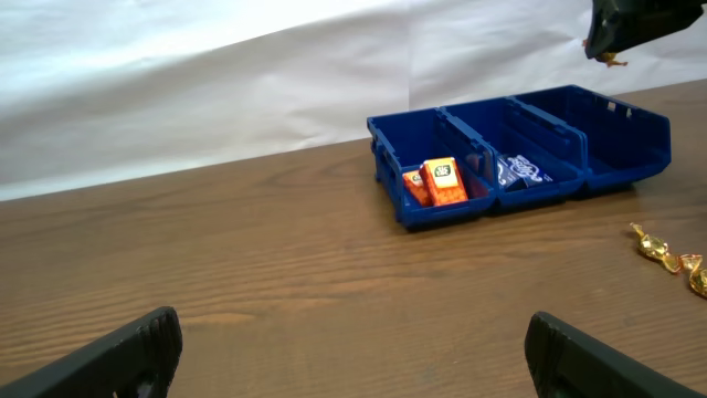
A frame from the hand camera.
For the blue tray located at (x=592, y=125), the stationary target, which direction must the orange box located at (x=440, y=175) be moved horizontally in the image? right
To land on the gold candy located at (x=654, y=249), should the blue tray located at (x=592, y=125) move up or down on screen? down
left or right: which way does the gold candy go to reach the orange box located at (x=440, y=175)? left
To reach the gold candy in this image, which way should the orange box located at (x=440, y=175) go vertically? down
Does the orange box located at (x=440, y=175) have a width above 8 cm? no
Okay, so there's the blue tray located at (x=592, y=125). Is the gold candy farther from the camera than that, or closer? closer
